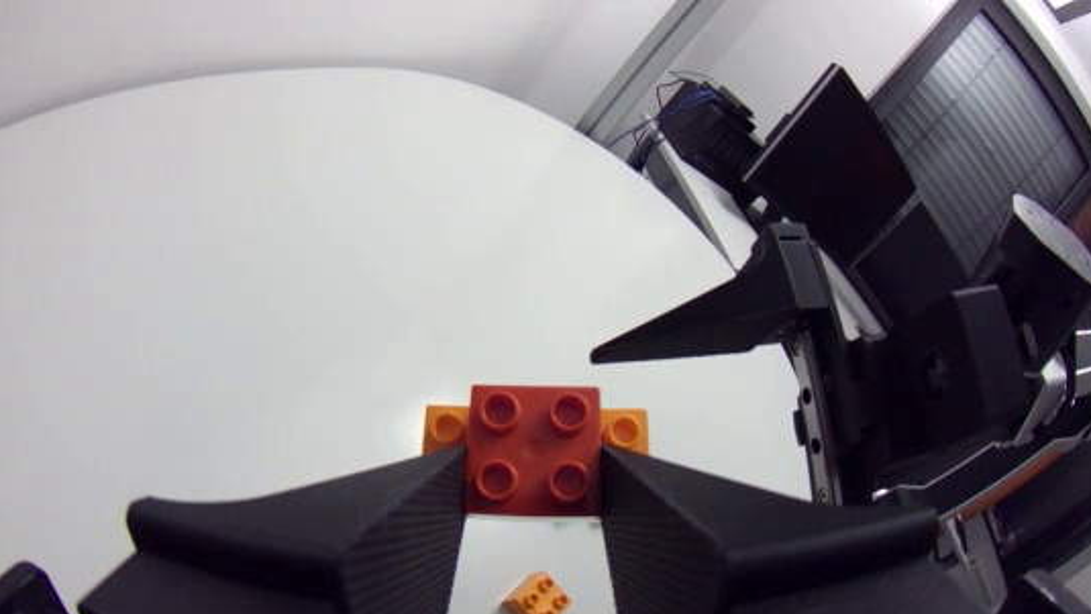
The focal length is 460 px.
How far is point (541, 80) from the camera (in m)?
1.027
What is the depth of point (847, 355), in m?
0.139
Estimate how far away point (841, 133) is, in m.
0.954
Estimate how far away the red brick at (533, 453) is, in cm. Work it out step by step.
True span ~ 3.1 cm
Endpoints: (533, 386), (533, 515)
Span in the image = 515 - 386 = 129 px
Depth = focal length * true span / span in the image = 460 * 3.1 / 129 = 11.1 cm
